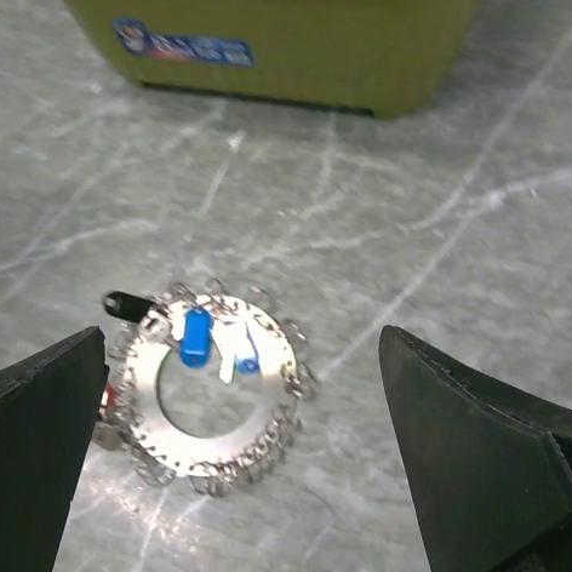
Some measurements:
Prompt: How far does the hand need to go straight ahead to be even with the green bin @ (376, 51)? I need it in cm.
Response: 27.0

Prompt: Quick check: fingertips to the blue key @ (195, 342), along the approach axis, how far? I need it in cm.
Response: 12.4

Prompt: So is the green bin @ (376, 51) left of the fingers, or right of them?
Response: right

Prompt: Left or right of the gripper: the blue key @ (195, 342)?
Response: left

